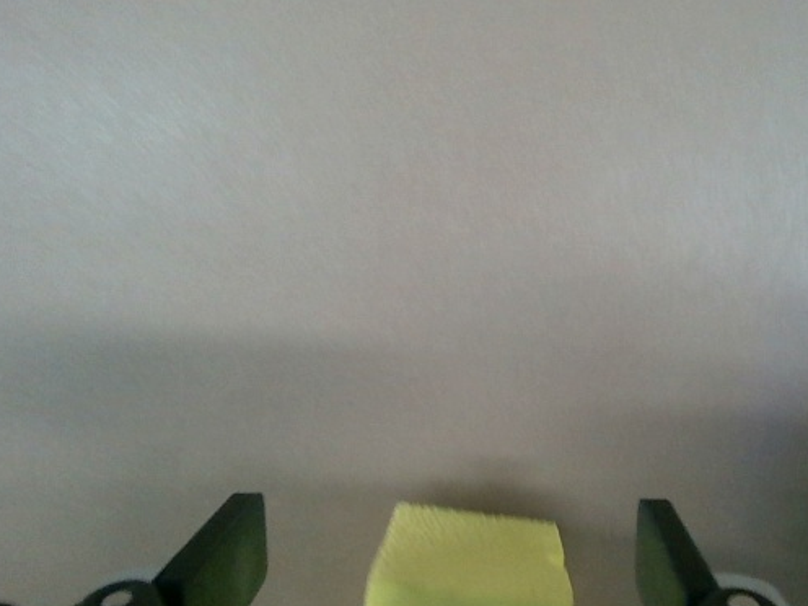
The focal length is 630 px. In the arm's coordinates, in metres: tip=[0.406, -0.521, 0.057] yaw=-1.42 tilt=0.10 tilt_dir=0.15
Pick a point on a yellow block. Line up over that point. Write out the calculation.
Yellow block: at (465, 592)
Spot straight below the gripper: (464, 466)
Gap right in the image ≈ 0.003 m
Gap up in the image ≈ -0.021 m
Image right, in the arm's axes = (cos(yaw), sin(yaw)) = (cos(-1.42), sin(-1.42)) = (0.150, -0.989)
Image up, in the arm's axes = (-sin(yaw), cos(yaw)) = (0.989, 0.150)
Move = gap right × image right + gap up × image up = 0.003 × (0.150, -0.989) + (-0.021) × (0.989, 0.150) = (-0.020, -0.006) m
Goal = tip + move = (0.406, -0.521) + (-0.020, -0.006) = (0.386, -0.527) m
Length of the move = √((-0.020)² + (-0.006)²) = 0.021 m
Lined up already (within 0.02 m)? 0.021 ≥ 0.02, so no
